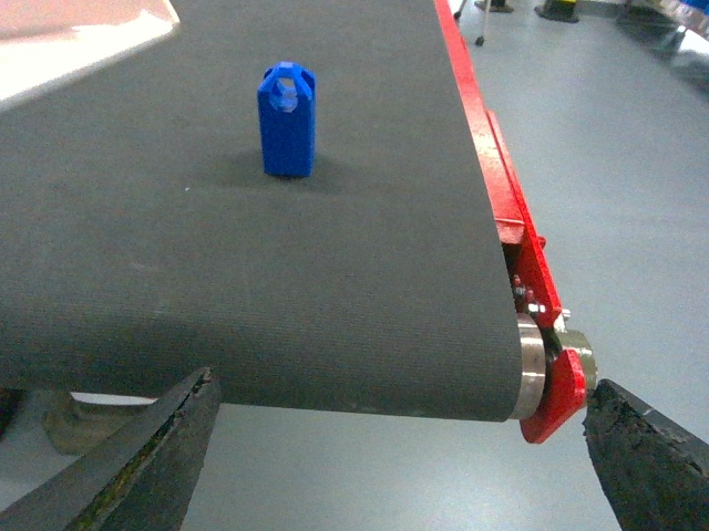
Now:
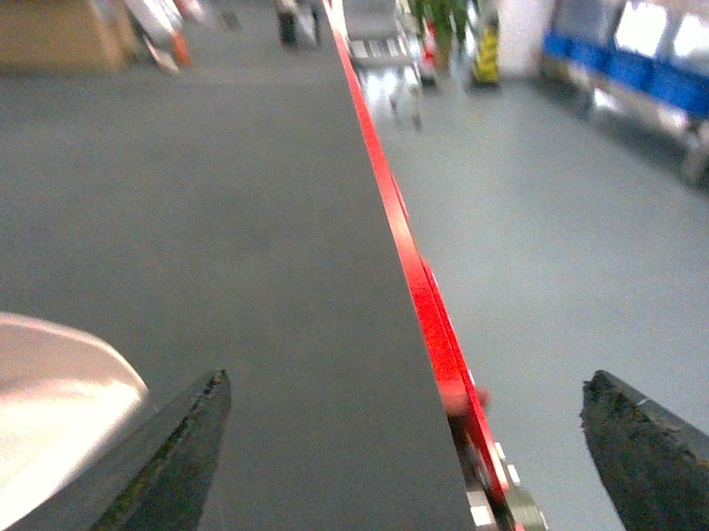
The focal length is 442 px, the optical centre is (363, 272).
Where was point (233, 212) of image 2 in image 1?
[284, 41]
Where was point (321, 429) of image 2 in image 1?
[362, 229]
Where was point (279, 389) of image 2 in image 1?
[320, 190]
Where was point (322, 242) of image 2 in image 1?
[379, 78]
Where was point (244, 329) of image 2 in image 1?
hidden
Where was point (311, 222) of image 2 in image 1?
[368, 60]
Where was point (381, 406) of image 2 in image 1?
[429, 220]
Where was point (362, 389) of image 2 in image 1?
[410, 203]
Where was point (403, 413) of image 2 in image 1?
[453, 229]
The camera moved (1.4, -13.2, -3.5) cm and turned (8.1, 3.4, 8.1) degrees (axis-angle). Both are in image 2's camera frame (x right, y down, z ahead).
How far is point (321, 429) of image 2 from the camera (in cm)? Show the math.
Same point in image 1: (362, 229)
Lens distortion: small
Corrected for the turn = (362, 229) rotated by (-8.1, -3.4, -8.1) degrees = (334, 294)
Shift in y = 294 − 429 = -135 px
Pixels from centre = 294 − 272 = 22 px
Depth = (focal length × move down − pixels from centre × move ahead) / shift = (442 × (-13.2) − 22 × (-3.5)) / (-135) = (-5834.4 − (-77)) / (-135) = -5757.4 / (-135) = 42.6 cm
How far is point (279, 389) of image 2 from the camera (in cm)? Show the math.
Same point in image 1: (320, 190)
Lens distortion: small
Corrected for the turn = (320, 190) rotated by (-8.1, -3.4, -8.1) degrees = (288, 261)
Shift in y = 261 − 389 = -128 px
Pixels from centre = 261 − 272 = -11 px
Depth = (focal length × move down − pixels from centre × move ahead) / shift = (442 × (-13.2) − (-11) × (-3.5)) / (-128) = (-5834.4 − 38.5) / (-128) = -5872.9 / (-128) = 45.9 cm
